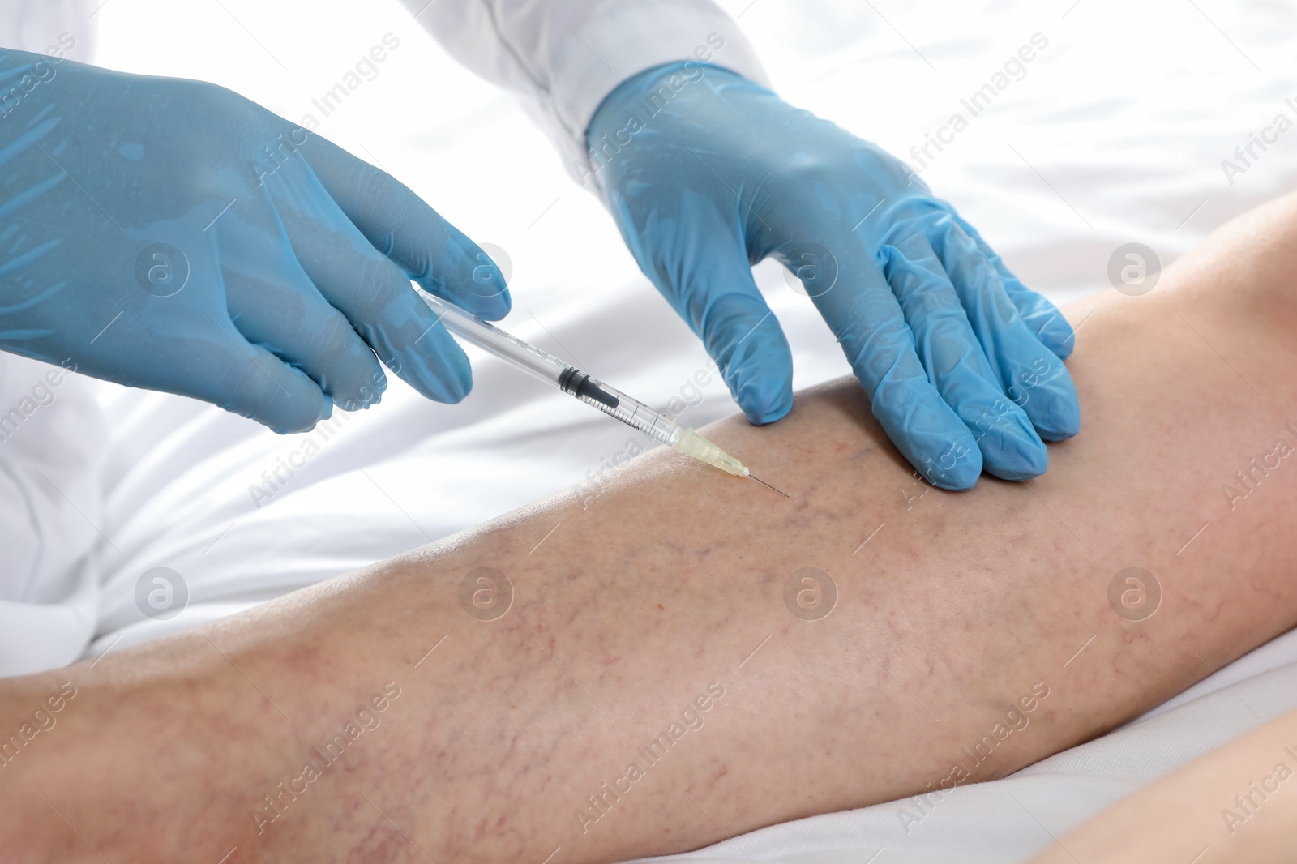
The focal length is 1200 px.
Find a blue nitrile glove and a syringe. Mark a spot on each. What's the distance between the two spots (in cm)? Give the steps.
Blue nitrile glove: pixel (845, 254), depth ≈ 36.7 cm
Syringe: pixel (583, 387), depth ≈ 34.5 cm
Gap across the image ≈ 8.9 cm
Depth gap = 36.7 − 34.5 = 2.2 cm
Straight-line distance = √(gap across the image² + depth gap²) = √(8.9² + 2.2²) = 9.2 cm
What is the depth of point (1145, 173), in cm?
48.4
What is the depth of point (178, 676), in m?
0.292
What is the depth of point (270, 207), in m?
0.319
